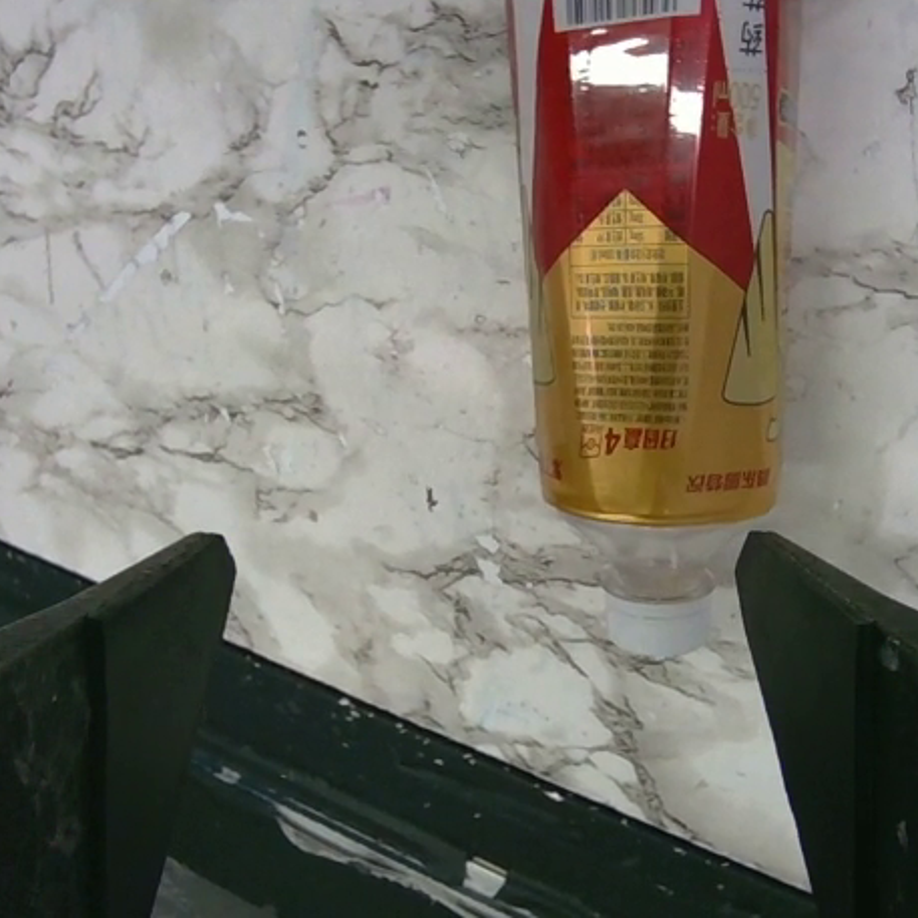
Q1. Panning which way, left or right, would carry the bottle at (651, 35) out of view before it ever reaches the centre?
A1. left

Q2. Should a person facing the camera turn left to look at the white cap at (657, 631)?
A2. yes

